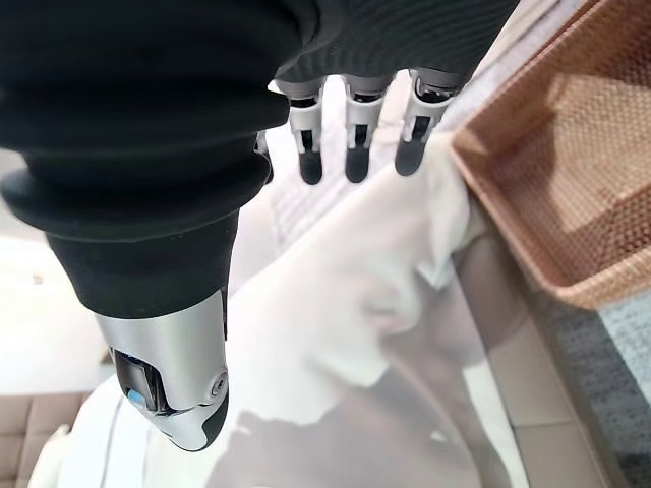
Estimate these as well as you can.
(1) What's the depth of point <586, 218> in this frame?
Solution: Around 16.9 inches.
(2) Point <597, 332> or point <107, 294>: which one is farther away from the camera?
Solution: Point <597, 332>.
(3) Which is the closer of the two, point <307, 298> or point <518, 118>?
Solution: Point <307, 298>.
(4) Find the depth of point <474, 443>.
Solution: Around 13.6 inches.
(5) Give me the depth of point <583, 269>.
Solution: Around 16.6 inches.
(6) Please give distance of point <107, 294> from point <586, 218>.
Solution: Around 21.7 inches.
